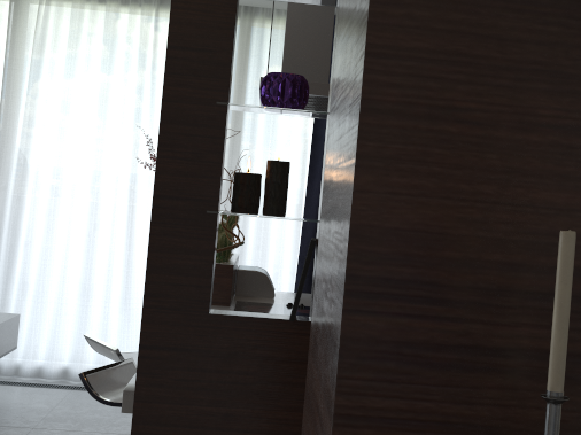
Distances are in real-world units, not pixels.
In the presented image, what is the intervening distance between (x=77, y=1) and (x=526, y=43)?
5.98 m

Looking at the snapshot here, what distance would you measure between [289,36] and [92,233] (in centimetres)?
218

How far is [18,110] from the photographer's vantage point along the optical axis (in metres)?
6.74

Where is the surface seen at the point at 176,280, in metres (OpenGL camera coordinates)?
(-0.30, -0.17, -2.74)

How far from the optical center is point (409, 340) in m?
1.06

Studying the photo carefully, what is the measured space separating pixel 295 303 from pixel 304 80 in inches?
23.7

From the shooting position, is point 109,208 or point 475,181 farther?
point 109,208

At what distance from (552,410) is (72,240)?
6.09 m

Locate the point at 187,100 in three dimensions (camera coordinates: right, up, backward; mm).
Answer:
(-275, 315, -2736)

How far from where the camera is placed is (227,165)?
264 inches

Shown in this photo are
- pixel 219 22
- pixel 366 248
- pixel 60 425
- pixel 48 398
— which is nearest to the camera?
pixel 366 248

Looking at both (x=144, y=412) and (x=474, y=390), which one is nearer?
(x=474, y=390)

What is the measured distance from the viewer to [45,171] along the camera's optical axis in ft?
22.1

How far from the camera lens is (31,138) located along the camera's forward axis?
6708mm

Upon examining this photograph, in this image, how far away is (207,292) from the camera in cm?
275

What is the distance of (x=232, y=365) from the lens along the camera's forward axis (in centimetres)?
275

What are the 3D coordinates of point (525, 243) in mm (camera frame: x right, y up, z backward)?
(249, -28, -1063)

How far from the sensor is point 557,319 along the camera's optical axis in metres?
0.86

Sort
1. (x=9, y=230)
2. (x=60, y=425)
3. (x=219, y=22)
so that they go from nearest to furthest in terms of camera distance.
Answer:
(x=219, y=22) → (x=60, y=425) → (x=9, y=230)

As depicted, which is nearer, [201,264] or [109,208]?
[201,264]

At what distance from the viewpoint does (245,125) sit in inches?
267

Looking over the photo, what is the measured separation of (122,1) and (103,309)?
79.8 inches

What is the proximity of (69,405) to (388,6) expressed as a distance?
534 cm
